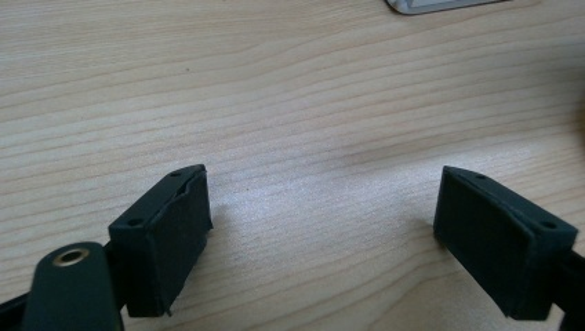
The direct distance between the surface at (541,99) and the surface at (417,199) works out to 3in.
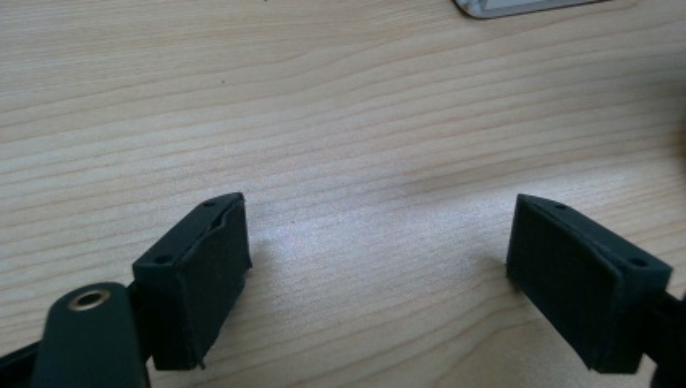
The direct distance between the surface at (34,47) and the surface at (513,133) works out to 8in.
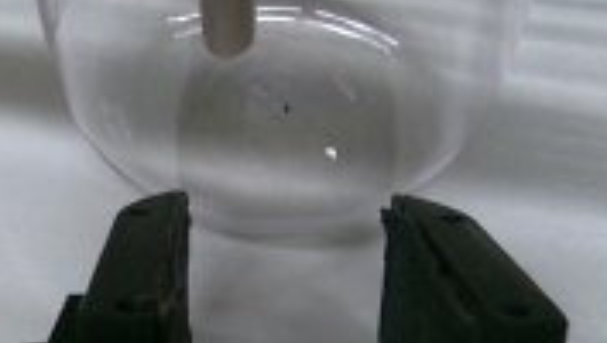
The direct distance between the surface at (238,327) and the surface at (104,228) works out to 1in.
